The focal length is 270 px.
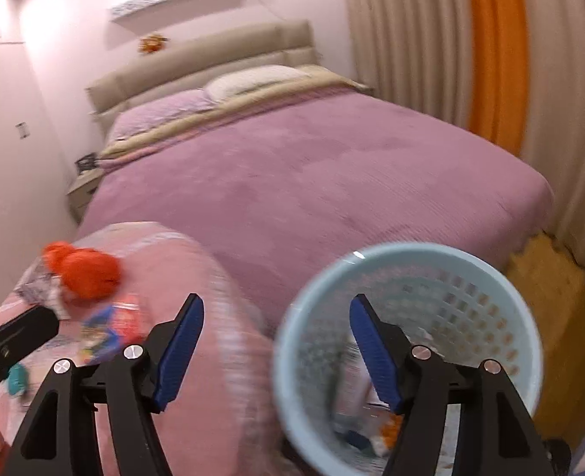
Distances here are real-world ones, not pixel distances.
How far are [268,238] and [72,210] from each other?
207.7 centimetres

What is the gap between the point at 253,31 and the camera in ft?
5.319

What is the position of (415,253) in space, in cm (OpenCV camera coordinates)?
(14.2, 1.8, 28.3)

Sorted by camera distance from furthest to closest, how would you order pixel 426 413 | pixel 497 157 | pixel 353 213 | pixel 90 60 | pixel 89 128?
1. pixel 89 128
2. pixel 90 60
3. pixel 497 157
4. pixel 353 213
5. pixel 426 413

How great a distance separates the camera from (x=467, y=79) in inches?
45.55

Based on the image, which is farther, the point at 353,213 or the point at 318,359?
the point at 353,213

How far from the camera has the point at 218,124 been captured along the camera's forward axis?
1.372 meters

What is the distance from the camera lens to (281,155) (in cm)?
92.3

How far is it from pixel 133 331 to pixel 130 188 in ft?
3.276

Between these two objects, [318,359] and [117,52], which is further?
[117,52]

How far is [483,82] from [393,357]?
5.922 feet

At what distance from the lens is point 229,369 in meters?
0.196

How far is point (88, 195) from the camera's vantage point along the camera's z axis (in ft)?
5.306

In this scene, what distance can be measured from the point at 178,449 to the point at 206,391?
5.8 centimetres

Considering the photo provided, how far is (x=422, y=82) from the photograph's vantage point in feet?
5.073

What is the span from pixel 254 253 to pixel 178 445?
441 millimetres

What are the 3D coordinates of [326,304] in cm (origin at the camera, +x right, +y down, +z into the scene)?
(3.7, 7.0, 27.6)

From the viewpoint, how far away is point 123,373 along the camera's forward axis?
5.9 centimetres

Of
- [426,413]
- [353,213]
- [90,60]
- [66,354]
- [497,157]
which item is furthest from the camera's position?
[90,60]

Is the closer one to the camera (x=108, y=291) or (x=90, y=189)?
(x=108, y=291)

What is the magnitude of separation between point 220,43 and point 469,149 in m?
1.843

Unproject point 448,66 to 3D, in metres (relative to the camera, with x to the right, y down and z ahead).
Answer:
(1.040, -1.102, 1.240)

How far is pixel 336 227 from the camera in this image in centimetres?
58.5
